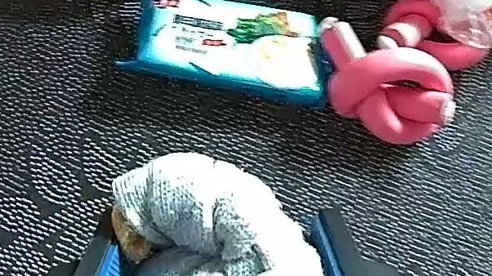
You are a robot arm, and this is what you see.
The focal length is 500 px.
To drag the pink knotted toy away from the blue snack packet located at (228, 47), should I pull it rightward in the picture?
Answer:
yes
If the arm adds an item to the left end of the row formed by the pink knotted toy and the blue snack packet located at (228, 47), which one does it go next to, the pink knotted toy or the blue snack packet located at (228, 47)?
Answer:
the blue snack packet
